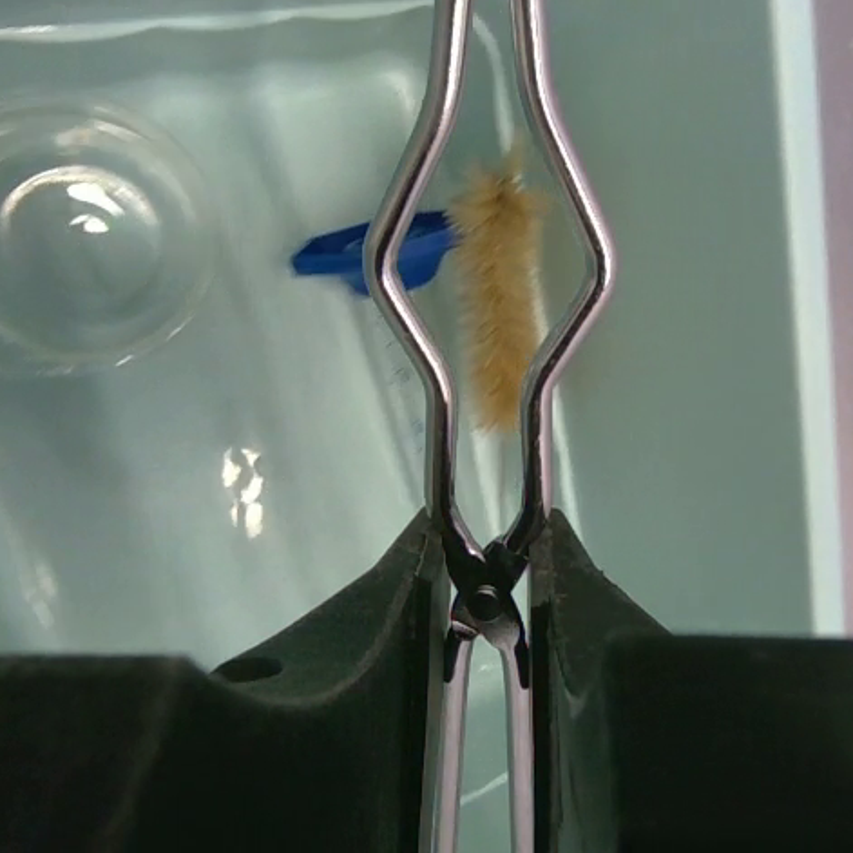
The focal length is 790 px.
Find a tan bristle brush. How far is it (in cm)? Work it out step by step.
Location: (498, 209)
Edge pixels: (494, 169), (517, 418)
Apparent size = √((517 - 494)² + (418 - 169)²) = 250 px
Physical size ≈ 7.8 cm
Depth = focal length · physical size / apparent size = 790 · 7.8 / 250 = 24.6 cm
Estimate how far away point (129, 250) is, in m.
0.23
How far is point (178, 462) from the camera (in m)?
0.25
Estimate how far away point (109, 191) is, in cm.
22.2
